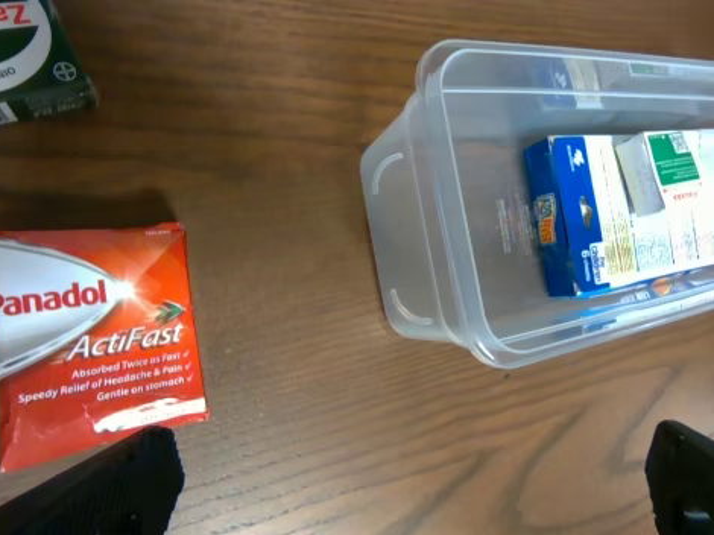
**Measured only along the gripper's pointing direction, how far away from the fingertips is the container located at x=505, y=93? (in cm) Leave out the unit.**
19.2

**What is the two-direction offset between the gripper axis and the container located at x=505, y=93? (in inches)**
2.1 to the right / 1.8 up

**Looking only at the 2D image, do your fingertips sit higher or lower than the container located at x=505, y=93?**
lower

